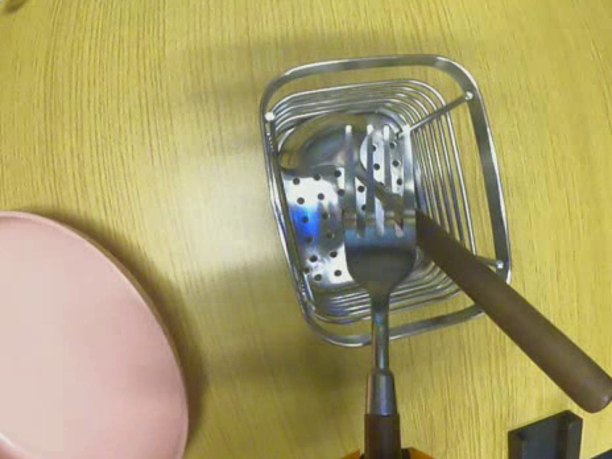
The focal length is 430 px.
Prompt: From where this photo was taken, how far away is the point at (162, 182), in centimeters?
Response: 23.9 cm.

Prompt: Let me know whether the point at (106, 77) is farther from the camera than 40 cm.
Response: no

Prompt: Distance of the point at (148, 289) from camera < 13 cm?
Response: no

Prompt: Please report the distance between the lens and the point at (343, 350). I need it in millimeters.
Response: That's 239 mm.

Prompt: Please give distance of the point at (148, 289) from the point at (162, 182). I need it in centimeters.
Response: About 6.9 cm, straight-line.

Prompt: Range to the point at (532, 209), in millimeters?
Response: The point at (532, 209) sits about 246 mm away.

